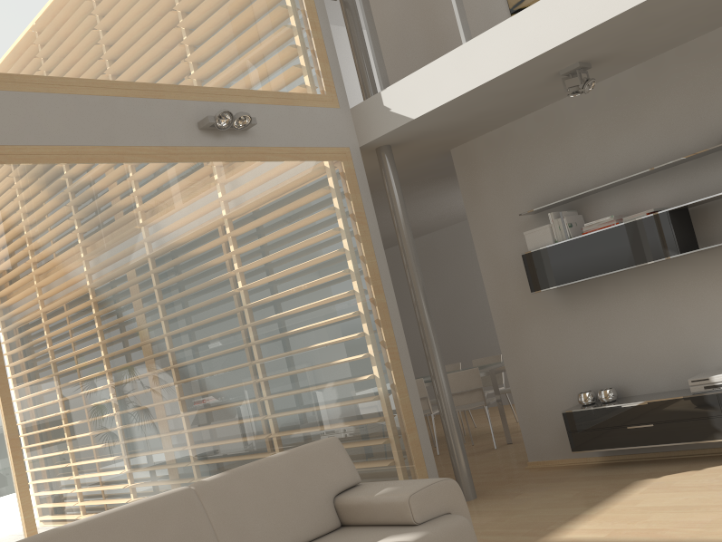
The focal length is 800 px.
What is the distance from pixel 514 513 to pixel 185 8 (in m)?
3.86

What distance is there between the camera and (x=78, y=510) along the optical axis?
406 cm

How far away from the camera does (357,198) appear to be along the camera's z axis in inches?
229

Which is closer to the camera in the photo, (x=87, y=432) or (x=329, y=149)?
(x=87, y=432)

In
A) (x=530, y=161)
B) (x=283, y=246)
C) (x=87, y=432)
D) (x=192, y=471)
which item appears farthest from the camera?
(x=530, y=161)

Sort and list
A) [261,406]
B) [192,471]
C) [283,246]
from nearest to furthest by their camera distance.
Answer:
[192,471]
[261,406]
[283,246]

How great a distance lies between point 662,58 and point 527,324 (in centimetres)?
223

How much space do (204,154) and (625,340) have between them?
3.21 m

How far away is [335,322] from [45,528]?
2.19 m

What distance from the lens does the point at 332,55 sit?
598 cm

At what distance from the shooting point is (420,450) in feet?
18.6

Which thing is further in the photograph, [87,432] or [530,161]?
[530,161]

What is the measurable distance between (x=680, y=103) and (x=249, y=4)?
9.84 feet

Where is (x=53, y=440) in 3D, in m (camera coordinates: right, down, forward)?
(-1.52, 0.84, 4.06)

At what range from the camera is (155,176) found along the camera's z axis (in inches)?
188

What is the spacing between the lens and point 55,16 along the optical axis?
4.59 meters

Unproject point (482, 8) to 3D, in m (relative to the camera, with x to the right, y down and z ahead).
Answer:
(0.97, -2.09, 6.35)

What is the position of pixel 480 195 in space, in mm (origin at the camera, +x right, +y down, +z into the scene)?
(983, -621, 6558)

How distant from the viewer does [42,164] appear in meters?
4.34

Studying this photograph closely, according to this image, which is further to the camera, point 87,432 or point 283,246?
point 283,246

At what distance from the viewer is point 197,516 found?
139 inches

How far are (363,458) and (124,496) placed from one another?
1.65m

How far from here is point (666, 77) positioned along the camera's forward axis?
5.31 meters
